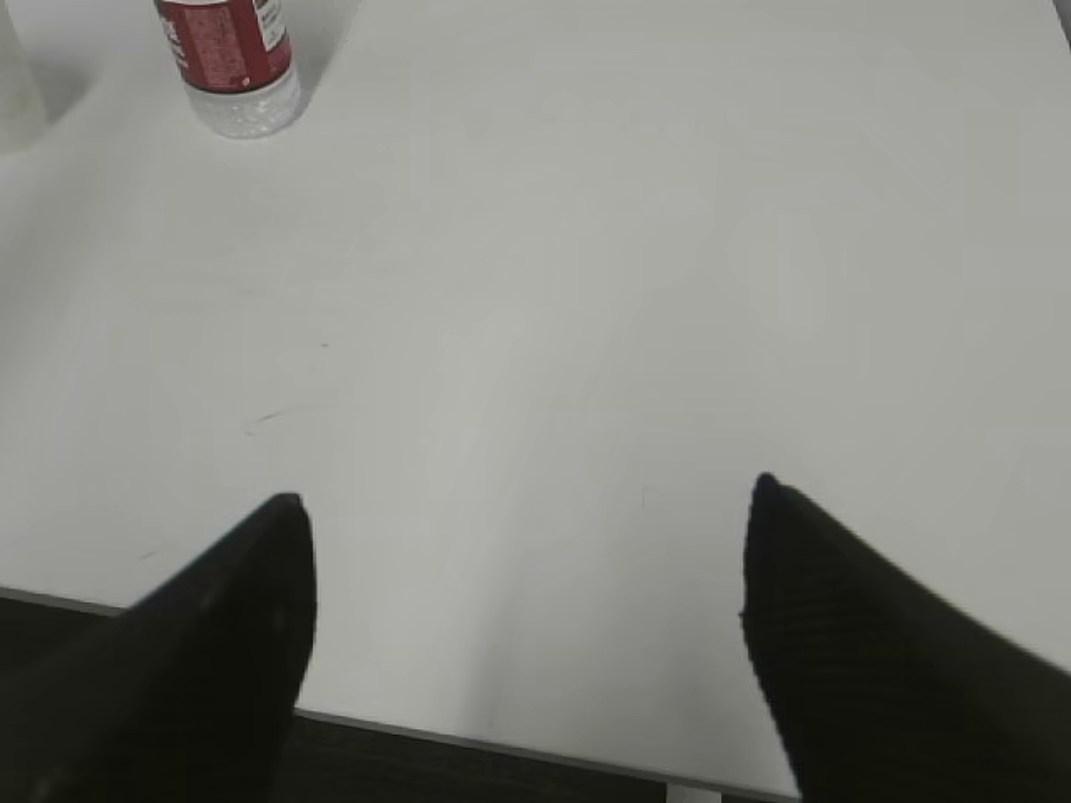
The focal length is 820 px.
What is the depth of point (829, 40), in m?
0.569
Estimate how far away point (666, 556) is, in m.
0.352
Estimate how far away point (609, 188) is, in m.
0.481
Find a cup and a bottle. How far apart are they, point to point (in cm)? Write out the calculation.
Cup: at (12, 94), depth ≈ 46.3 cm
Bottle: at (230, 59), depth ≈ 45.5 cm
Difference across the image ≈ 12.6 cm
Depth difference = 46.3 − 45.5 = 0.8 cm
Total distance = √(difference across the image² + depth difference²) = √(12.6² + 0.8²) = 12.6 cm
